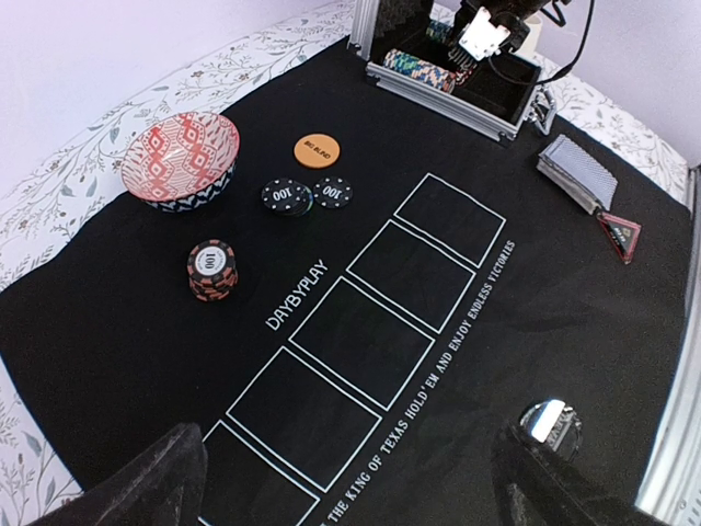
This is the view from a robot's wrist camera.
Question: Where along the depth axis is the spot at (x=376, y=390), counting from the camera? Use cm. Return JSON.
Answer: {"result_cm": 27.2}

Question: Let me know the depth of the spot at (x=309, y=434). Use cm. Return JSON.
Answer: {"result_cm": 25.3}

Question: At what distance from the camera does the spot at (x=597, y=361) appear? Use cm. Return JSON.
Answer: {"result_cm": 28.7}

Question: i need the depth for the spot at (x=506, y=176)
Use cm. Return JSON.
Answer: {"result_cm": 38.9}

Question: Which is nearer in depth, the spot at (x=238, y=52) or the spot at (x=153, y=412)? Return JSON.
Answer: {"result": "spot at (x=153, y=412)"}

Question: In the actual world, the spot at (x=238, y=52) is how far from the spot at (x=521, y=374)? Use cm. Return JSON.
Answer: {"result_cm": 56.1}

